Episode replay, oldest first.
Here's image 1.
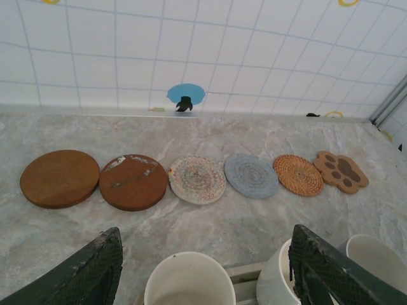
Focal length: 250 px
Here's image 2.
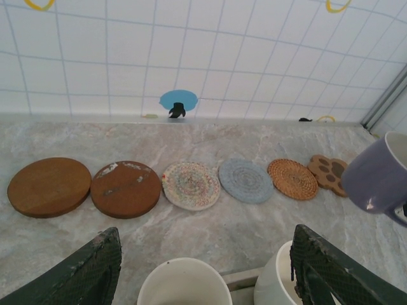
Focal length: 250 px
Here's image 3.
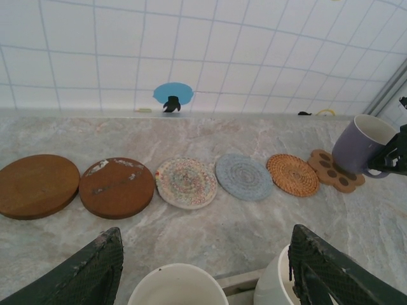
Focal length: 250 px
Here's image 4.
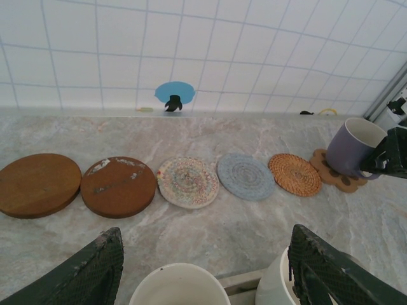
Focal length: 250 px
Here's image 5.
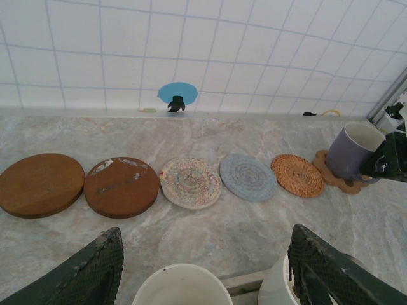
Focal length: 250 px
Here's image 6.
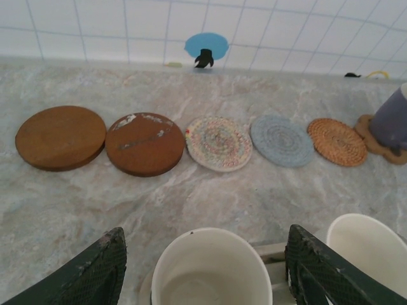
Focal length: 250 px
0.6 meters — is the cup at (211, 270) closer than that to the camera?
yes
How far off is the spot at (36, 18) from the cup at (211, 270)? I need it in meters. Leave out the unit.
0.472
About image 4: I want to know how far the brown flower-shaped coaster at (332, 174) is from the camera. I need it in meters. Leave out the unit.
0.504
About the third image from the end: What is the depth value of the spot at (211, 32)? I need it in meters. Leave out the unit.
0.483
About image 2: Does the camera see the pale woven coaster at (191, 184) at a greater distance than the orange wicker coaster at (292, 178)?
no
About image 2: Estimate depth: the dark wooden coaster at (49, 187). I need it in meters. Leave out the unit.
0.367
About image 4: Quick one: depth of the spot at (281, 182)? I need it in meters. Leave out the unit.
0.461
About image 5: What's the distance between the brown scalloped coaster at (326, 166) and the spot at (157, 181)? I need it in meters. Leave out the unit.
0.352
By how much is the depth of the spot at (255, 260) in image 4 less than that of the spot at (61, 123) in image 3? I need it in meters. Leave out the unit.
0.111
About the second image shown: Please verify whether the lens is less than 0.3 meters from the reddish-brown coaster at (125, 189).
no
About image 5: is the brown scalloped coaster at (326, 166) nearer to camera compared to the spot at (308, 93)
yes
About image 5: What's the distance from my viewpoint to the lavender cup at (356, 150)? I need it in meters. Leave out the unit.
0.452
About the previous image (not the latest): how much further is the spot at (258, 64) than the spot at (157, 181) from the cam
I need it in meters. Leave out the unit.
0.163
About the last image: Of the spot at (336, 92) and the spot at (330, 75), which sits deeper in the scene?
spot at (330, 75)
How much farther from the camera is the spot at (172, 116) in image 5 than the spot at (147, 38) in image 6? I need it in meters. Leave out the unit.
0.101
